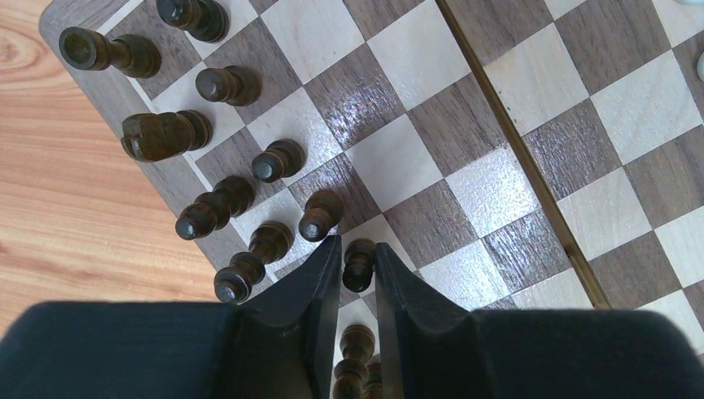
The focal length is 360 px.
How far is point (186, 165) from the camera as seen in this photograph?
0.16 m

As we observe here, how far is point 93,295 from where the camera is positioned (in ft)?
0.70

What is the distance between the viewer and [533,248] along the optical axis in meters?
0.15

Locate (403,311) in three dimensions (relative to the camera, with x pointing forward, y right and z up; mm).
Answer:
(75, 9, -23)

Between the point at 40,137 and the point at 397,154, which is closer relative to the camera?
the point at 397,154

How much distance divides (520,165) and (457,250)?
4.4 centimetres

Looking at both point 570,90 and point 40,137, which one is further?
point 40,137

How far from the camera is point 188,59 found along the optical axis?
0.14 m

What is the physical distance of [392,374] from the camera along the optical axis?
0.239ft

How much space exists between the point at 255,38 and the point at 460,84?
0.08 m

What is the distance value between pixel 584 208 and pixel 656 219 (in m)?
0.03

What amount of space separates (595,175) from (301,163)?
0.12 meters

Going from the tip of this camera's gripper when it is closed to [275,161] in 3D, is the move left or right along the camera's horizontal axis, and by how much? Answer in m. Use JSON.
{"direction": "left", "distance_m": 0.029}

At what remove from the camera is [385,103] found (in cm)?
14.1

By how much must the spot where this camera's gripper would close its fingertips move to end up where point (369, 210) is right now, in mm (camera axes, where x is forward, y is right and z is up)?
(5, 5, 15)

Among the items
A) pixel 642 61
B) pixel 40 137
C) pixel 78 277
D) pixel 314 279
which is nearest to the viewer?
pixel 314 279

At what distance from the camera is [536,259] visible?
15.2 cm

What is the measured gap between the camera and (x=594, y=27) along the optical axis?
0.414ft

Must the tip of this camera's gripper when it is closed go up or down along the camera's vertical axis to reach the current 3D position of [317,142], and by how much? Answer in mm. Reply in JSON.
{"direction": "up", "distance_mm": 44}

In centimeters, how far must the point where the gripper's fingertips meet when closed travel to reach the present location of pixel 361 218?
1.4

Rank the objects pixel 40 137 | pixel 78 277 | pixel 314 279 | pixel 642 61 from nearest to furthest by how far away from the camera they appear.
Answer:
1. pixel 314 279
2. pixel 642 61
3. pixel 40 137
4. pixel 78 277

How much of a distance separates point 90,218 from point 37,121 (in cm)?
5.6

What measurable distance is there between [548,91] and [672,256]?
0.09 meters

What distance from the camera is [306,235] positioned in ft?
0.43

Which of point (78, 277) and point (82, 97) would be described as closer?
point (82, 97)

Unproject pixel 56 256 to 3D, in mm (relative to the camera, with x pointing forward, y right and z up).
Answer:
(209, -178, -32)

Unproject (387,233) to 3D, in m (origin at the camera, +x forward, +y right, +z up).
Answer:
(0.156, 0.013, -0.013)
